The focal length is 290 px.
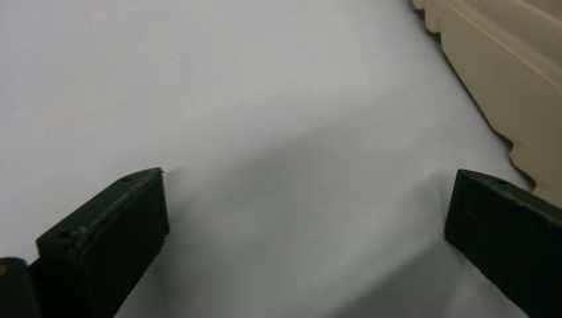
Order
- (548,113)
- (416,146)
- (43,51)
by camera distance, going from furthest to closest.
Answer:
(43,51)
(416,146)
(548,113)

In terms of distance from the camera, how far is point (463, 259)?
86 millimetres

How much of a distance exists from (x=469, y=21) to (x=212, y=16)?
114 millimetres

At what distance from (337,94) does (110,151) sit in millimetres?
95

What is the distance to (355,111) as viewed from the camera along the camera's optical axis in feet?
0.392

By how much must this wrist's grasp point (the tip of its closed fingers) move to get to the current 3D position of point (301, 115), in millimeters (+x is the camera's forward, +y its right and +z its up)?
(6, -2, 24)

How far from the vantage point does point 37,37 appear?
0.137 meters

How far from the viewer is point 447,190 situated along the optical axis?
0.305 ft

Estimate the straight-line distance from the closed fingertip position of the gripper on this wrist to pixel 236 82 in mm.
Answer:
51

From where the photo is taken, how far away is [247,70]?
12.8 cm

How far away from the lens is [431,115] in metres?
0.115

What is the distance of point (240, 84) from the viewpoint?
0.410ft

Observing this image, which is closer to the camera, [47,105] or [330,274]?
[330,274]

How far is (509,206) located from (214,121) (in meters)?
0.100

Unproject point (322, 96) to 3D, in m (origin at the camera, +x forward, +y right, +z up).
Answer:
(0.123, 0.018, 0.027)

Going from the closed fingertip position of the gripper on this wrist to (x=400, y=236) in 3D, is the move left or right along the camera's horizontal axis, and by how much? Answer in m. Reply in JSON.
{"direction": "right", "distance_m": 0.028}

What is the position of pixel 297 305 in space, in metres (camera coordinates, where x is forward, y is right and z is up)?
(0.084, 0.005, -0.043)

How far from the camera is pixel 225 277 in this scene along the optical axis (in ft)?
0.273

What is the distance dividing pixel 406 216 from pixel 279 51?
0.089 metres

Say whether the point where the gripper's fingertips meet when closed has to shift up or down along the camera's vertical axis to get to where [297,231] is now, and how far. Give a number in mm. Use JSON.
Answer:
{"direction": "down", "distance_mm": 19}

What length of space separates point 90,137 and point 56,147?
0.044ft

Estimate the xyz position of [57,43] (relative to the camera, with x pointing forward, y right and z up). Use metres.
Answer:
(0.136, -0.106, 0.055)

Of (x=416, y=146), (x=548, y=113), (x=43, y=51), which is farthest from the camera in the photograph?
(x=43, y=51)

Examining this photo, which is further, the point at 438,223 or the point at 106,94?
the point at 106,94

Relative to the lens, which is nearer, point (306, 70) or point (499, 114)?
point (499, 114)

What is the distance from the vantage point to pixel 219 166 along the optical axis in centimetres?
11.0

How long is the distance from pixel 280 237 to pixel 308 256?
0.012 metres
